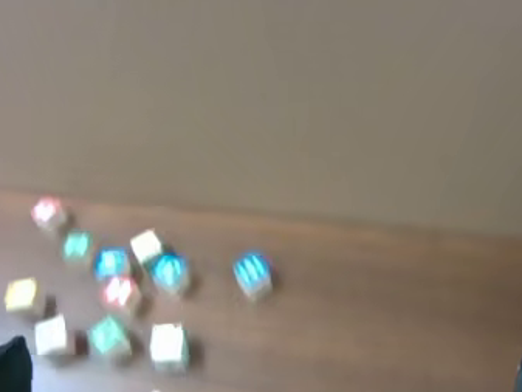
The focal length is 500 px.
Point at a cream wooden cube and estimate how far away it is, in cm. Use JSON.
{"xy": [25, 301], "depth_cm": 56.1}
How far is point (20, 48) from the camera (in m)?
0.548
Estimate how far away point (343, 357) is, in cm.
51.1
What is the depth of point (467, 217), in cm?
59.5
